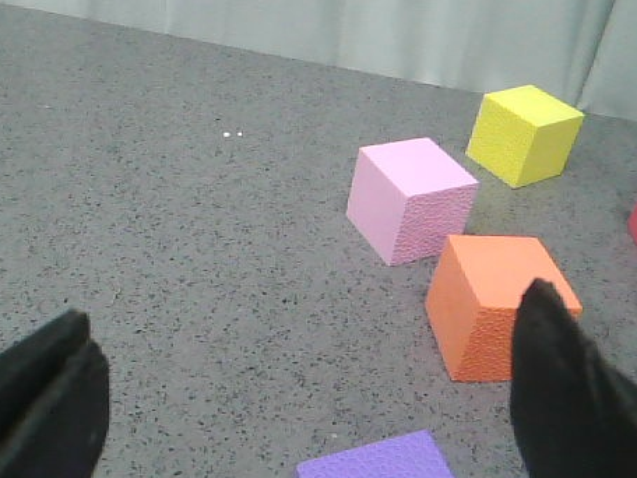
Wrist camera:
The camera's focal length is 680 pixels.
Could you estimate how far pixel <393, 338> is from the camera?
about 410 mm
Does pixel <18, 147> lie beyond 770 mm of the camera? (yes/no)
no
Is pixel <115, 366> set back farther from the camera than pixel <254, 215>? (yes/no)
no
